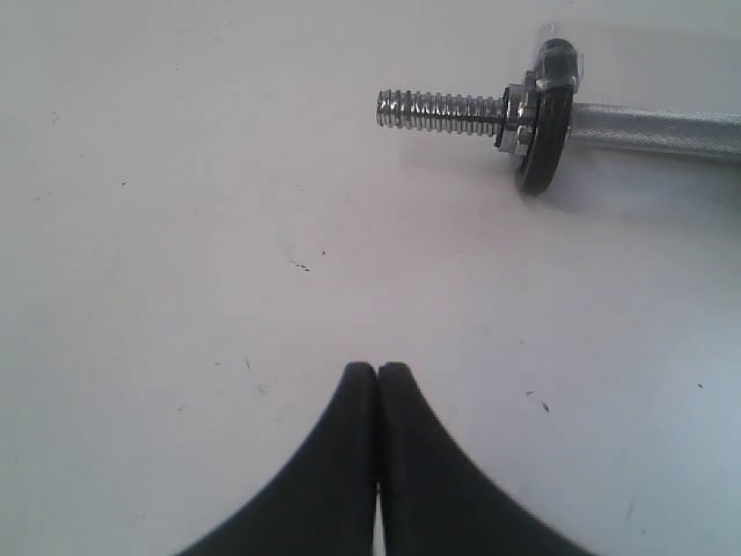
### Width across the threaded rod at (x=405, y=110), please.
0.8 inches

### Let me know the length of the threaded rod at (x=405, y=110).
3.1 inches

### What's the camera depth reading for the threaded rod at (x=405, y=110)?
14.0 inches

